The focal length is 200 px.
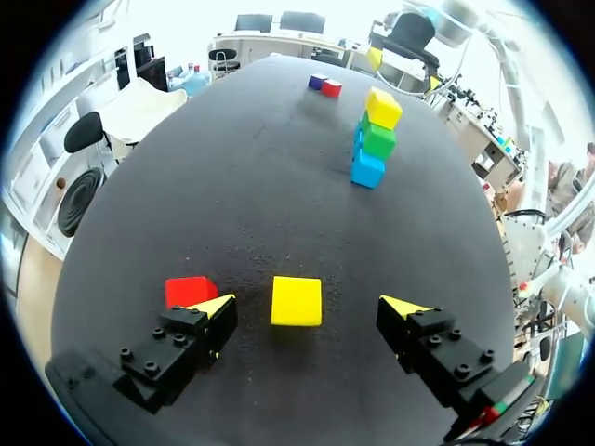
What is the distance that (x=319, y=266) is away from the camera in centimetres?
16.2

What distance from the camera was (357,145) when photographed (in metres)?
0.23

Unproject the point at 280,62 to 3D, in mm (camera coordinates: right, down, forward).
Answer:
(-88, -550, 478)

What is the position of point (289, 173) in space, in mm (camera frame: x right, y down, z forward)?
(-19, -59, 209)

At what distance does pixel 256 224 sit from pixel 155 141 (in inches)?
8.50

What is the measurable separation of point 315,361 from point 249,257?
3.85 inches

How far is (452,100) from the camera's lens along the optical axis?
1351mm

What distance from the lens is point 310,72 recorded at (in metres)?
0.45

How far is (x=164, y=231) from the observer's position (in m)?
0.15

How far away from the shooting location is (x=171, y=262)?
0.14 meters

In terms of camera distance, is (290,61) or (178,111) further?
(290,61)

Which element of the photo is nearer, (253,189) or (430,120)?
(253,189)

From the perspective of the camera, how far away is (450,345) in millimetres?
48

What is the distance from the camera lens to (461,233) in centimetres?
22.5

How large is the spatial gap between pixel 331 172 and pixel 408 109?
464 millimetres

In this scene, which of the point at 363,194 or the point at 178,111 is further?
the point at 178,111

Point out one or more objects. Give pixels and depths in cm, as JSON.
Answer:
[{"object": "red cube", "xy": [191, 291], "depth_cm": 10.3}, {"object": "yellow cube", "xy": [296, 301], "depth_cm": 11.5}]

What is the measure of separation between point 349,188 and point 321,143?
0.08 m
